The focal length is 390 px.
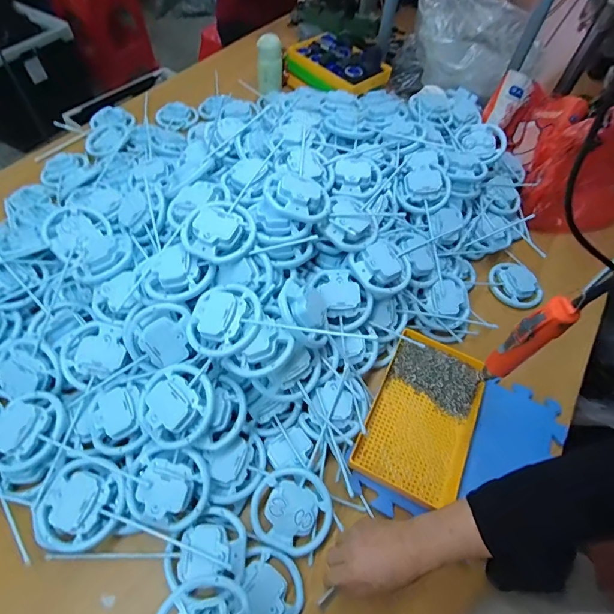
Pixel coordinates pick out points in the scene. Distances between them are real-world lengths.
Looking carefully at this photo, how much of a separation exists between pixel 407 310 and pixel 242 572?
452 mm

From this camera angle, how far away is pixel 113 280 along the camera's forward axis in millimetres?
612

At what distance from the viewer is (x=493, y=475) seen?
1.904 ft

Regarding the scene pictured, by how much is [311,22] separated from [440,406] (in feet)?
4.75

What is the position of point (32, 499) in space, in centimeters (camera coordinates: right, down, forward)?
(-35.8, 25.1, 51.1)

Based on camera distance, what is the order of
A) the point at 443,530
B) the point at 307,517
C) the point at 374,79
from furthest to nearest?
the point at 374,79 → the point at 307,517 → the point at 443,530

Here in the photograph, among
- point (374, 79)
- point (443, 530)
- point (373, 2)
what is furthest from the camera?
point (373, 2)

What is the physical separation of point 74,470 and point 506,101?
112.7 centimetres

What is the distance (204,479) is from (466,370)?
43.7cm

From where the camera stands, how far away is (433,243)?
2.329ft

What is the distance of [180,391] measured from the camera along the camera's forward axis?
1.630 ft

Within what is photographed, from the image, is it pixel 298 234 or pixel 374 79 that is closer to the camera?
pixel 298 234

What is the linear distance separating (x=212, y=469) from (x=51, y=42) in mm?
2595

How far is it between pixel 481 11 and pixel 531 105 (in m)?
0.30

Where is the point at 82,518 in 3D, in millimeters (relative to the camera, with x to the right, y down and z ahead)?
(-272, 256, 475)

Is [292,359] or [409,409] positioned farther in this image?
[409,409]

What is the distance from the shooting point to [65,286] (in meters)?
0.66

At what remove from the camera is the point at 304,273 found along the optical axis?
644mm

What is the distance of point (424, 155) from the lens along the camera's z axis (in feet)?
2.47

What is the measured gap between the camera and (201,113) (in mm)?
1047

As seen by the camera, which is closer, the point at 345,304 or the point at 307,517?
the point at 307,517

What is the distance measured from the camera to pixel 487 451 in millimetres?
600

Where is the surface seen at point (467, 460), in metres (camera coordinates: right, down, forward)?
(0.240, 0.229, 0.587)
